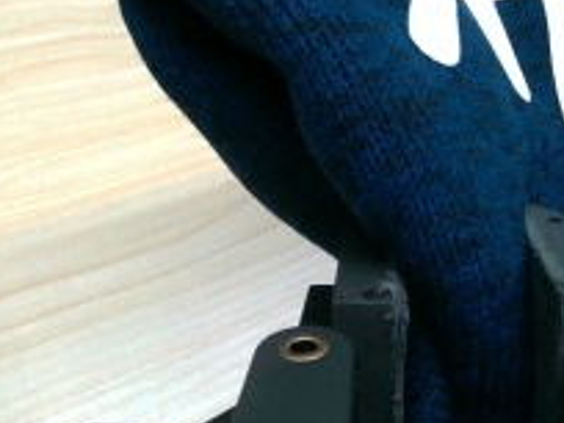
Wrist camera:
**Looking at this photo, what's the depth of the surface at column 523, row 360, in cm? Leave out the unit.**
8.1

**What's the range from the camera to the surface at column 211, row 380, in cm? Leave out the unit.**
24.1

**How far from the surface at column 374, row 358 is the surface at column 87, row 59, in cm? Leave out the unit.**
31.2

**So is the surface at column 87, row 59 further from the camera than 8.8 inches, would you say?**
yes

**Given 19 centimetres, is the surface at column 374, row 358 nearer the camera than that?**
yes

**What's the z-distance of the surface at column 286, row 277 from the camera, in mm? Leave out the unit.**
276

